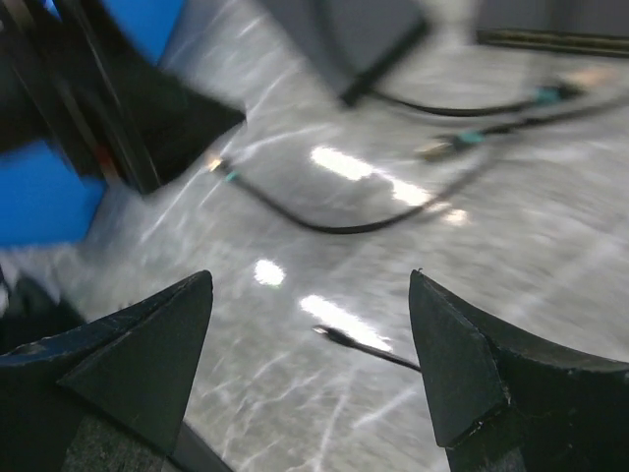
Give me the direct distance from pixel [139, 382] to pixel [551, 333]. [inches] A rough figure will do. Don't use digits. Ten inches
Tell me the distance between the camera and pixel [551, 333]. [inches] A rough figure will do. Don't use digits. Ten inches
Can you tell if pixel [216, 38] is closer to the camera than pixel [139, 382]? No
For this image, determine the depth of pixel [140, 444]. [inches] A rough figure will do. Don't use digits. Four inches
At what distance from the camera does pixel [315, 281] appear, in inches? A rough figure will do. Don't use digits. Thirteen inches
Which one is closer to the lens, pixel [88, 162] or pixel [120, 261], in this image? Pixel [88, 162]
What's the spatial distance between pixel [216, 38] and pixel [88, 162], in inches? A rough figure will do. Don't use digits. Eleven inches
